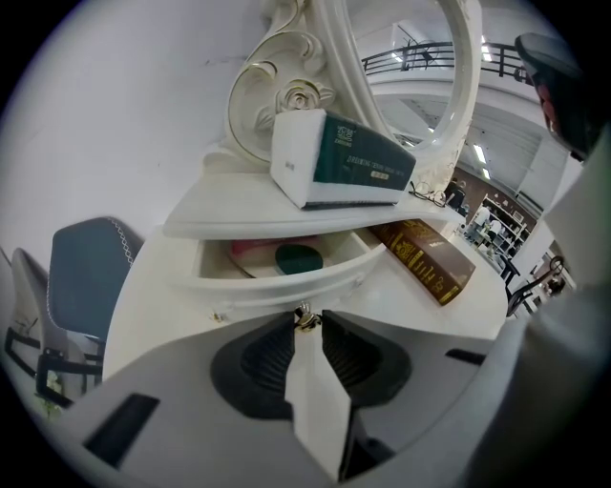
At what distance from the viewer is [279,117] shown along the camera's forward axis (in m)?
0.115

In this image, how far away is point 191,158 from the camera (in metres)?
0.167

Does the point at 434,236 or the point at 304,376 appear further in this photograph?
the point at 434,236

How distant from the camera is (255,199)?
0.396ft

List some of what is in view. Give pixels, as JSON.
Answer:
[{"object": "small gold drawer knob", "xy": [305, 317]}]

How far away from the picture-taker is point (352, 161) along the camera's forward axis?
0.102m

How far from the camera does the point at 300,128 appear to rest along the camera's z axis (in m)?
0.091

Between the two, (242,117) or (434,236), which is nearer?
(242,117)

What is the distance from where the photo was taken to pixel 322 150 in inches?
3.37

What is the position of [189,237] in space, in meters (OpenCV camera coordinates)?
(-0.081, -0.004, 0.084)

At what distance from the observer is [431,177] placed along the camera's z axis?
32.7 centimetres

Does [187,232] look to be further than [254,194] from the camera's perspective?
No

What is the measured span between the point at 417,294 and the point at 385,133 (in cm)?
27.1

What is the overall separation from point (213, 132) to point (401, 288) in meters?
0.365

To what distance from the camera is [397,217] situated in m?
0.173

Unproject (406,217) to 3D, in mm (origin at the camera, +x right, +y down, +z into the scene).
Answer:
(148, -39, 187)

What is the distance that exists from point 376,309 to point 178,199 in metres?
0.348

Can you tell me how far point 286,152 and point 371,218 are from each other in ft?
0.351
